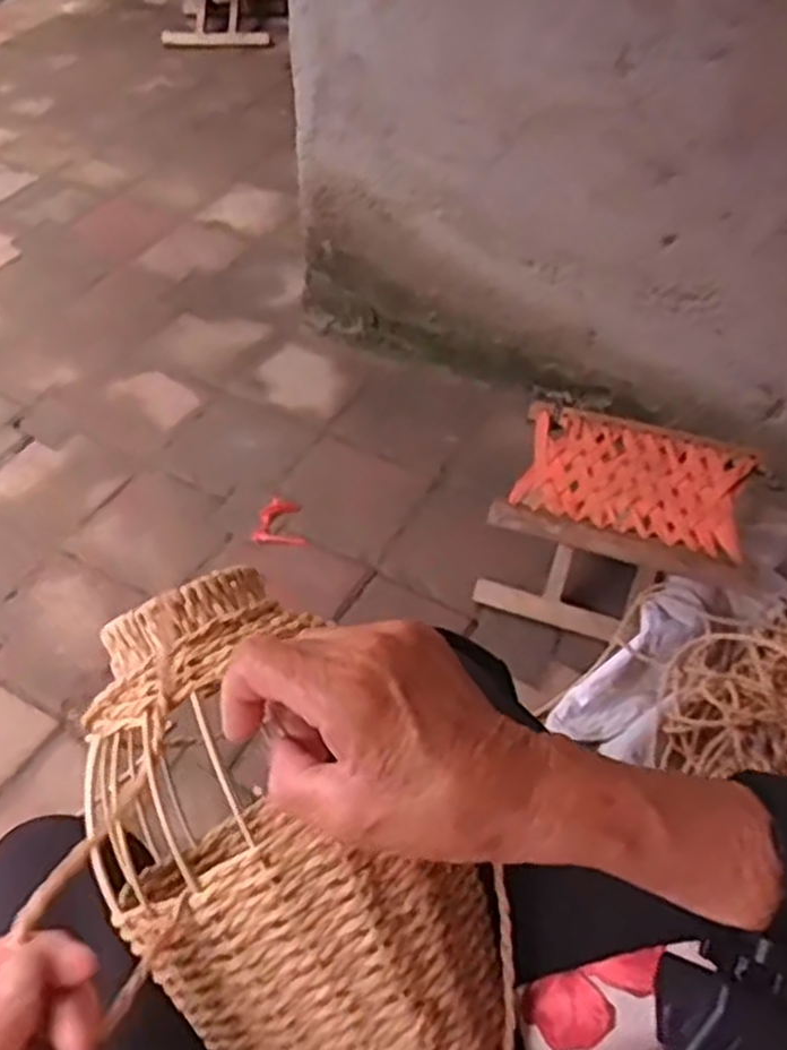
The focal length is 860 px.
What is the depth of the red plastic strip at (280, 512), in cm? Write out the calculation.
Edge pixels: (251, 539), (305, 539)
True span ≈ 7.8 cm
Span in the image = 305 - 251 = 54 px
Distance = focal length * true span / span in the image = 860 * 7.8 / 54 = 124.2 cm
